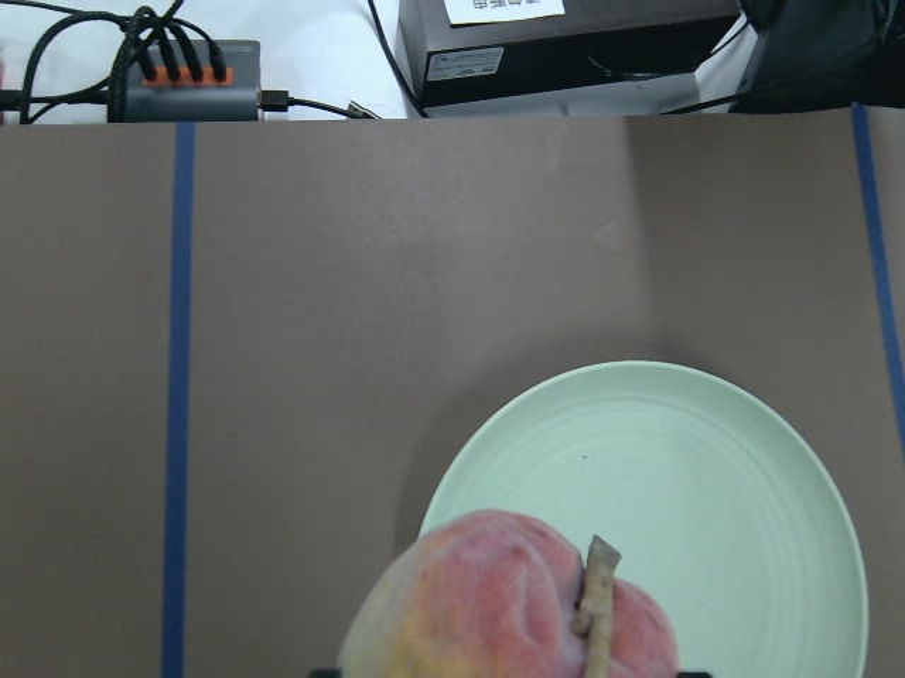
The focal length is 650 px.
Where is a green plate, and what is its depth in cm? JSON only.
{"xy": [655, 458], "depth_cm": 34.8}
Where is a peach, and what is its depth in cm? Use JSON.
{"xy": [475, 603], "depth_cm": 14.1}
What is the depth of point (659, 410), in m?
0.35
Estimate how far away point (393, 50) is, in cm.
48.1
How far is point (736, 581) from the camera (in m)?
0.34
